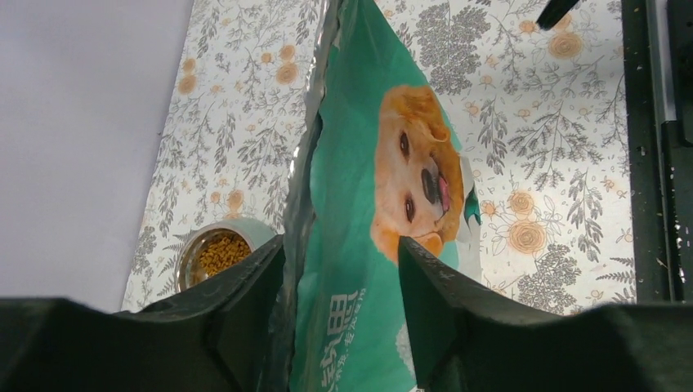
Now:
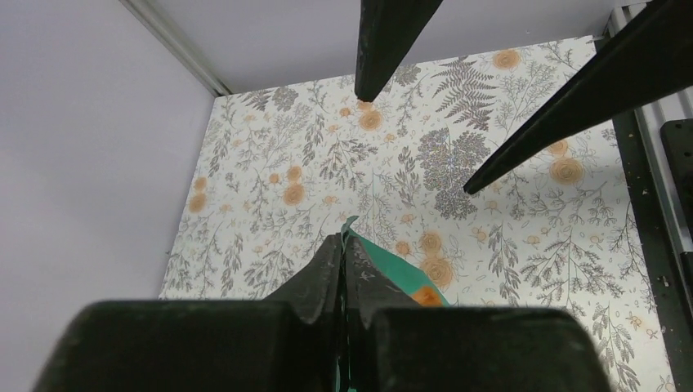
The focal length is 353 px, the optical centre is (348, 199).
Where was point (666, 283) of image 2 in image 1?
[643, 153]
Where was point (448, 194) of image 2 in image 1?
[443, 70]
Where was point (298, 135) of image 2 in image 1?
[292, 13]
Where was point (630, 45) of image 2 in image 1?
moved
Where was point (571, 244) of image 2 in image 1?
[560, 116]
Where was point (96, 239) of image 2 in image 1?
[84, 107]
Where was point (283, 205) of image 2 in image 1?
[275, 84]
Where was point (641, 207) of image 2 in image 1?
[633, 83]
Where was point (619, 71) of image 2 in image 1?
moved
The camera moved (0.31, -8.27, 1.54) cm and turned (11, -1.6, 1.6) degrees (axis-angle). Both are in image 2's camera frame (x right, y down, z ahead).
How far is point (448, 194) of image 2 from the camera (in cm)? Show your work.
In image 1: (443, 70)
Lens distortion: small
Without the rotation = (443, 70) rotated by (-11, 1.6, -1.6) degrees = (446, 139)
Shift in y = 139 − 194 = -55 px
Pixels from centre = 139 − 199 = -60 px
Depth = (focal length × move down − pixels from centre × move ahead) ÷ shift = (353 × (-8.27) − (-60) × 1.54) ÷ (-55) = (-2919.31 − (-92.4)) ÷ (-55) = -2826.91 ÷ (-55) = 51.4 cm
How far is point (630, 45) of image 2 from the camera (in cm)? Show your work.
In image 1: it moved, so can't triangulate
Depth by eye ≈ 7.2 cm
